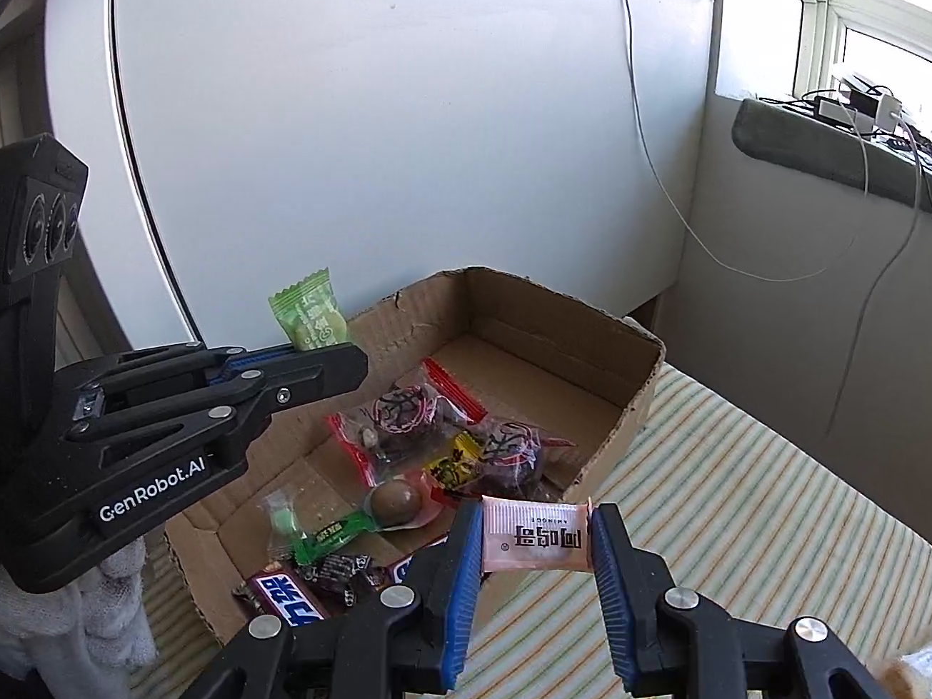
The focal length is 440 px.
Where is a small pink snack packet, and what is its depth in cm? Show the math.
Pixel: (535, 542)
Edges: (536, 502), (537, 570)
Apparent size = sqrt((537 - 536)^2 + (570 - 502)^2) = 68 px
Actual size: about 1.9 cm
Depth = focal length * actual size / apparent size = 440 * 1.9 / 68 = 12.3 cm
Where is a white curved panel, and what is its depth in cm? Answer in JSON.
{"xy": [359, 131], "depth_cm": 22.1}
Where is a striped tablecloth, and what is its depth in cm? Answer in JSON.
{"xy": [745, 493], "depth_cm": 24.0}
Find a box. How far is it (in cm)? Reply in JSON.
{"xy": [623, 423], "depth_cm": 19.8}
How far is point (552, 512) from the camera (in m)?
0.12
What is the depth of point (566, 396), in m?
0.29
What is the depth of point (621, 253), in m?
0.51
